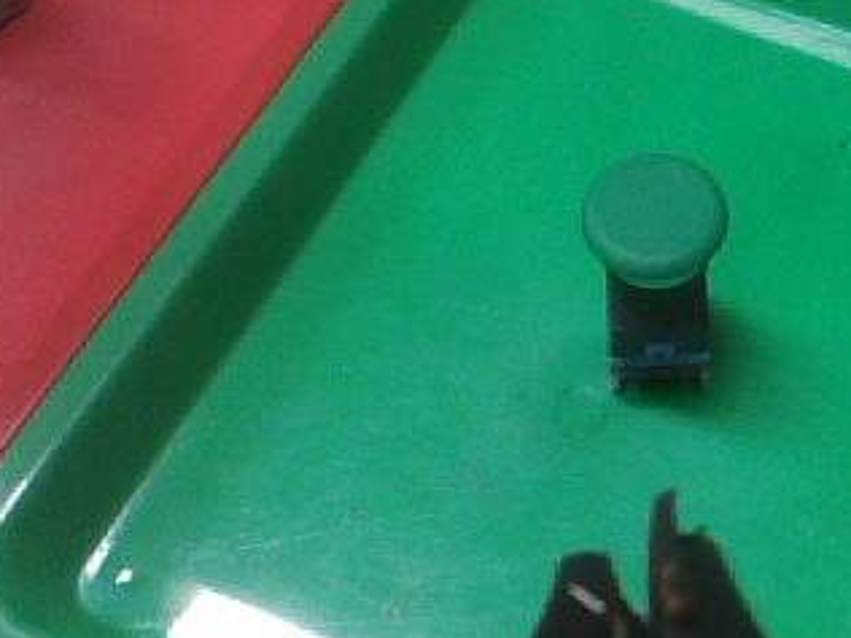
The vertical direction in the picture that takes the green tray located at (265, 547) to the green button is up.
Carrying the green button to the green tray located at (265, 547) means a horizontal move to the left in the frame.
